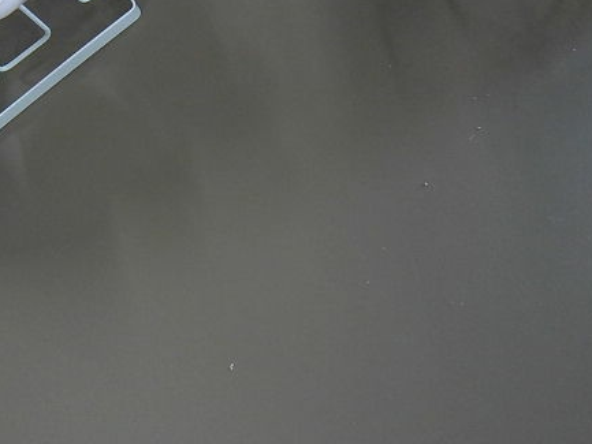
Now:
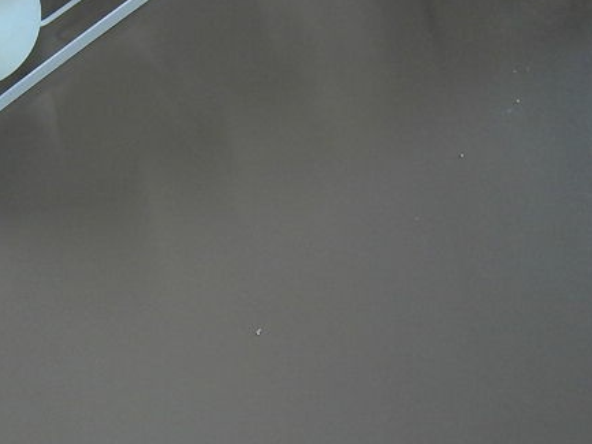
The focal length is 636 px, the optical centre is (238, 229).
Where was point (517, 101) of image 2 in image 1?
[478, 128]
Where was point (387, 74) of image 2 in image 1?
[349, 105]
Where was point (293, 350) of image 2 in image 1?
[267, 383]
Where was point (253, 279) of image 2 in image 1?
[225, 314]
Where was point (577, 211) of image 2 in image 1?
[542, 234]
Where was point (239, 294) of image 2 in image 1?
[212, 329]
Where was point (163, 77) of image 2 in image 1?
[128, 116]
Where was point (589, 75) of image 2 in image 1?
[549, 99]
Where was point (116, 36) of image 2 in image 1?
[80, 77]
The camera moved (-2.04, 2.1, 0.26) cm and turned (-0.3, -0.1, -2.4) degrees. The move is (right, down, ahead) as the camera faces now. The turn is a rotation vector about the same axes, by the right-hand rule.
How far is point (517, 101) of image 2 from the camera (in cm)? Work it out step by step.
In image 1: (478, 128)
Lens distortion: small
Without the rotation = (478, 128) rotated by (0.3, 0.1, 2.4) degrees = (484, 135)
Shift in y = 135 - 101 = 34 px
Pixels from centre = 135 - 229 = -94 px
Depth = (focal length * move down - pixels from centre * move ahead) / shift = (636 * 2.1 - (-94) * 0.26) / 34 = (1335.6 - (-24.44)) / 34 = 1360.04 / 34 = 40.0 cm
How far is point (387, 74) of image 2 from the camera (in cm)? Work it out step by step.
In image 1: (349, 105)
Lens distortion: small
Without the rotation = (349, 105) rotated by (0.3, 0.1, 2.4) degrees = (355, 106)
Shift in x = 355 - 387 = -32 px
Pixels from centre = 355 - 238 = 117 px
Depth = (focal length * move right - pixels from centre * move ahead) / shift = (636 * (-2.04) - 117 * 0.26) / (-32) = (-1297.44 - 30.42) / (-32) = -1327.86 / (-32) = 41.5 cm
